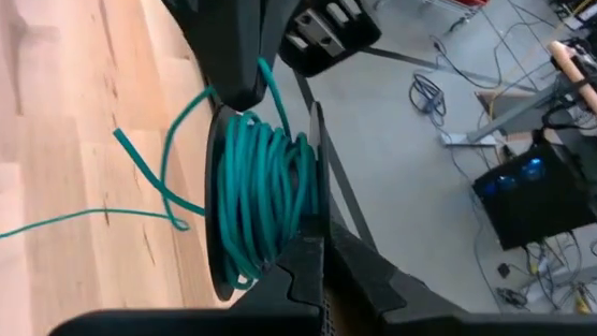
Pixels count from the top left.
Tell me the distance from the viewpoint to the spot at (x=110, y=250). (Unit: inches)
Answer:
roughly 11.0 inches
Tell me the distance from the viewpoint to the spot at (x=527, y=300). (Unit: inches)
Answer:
roughly 73.4 inches
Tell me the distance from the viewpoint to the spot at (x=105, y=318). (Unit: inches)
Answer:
roughly 1.3 inches
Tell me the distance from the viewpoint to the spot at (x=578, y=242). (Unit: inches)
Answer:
roughly 79.6 inches
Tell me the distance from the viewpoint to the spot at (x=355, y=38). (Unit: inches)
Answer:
roughly 7.9 inches
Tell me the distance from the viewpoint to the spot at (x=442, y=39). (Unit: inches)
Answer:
roughly 126.0 inches
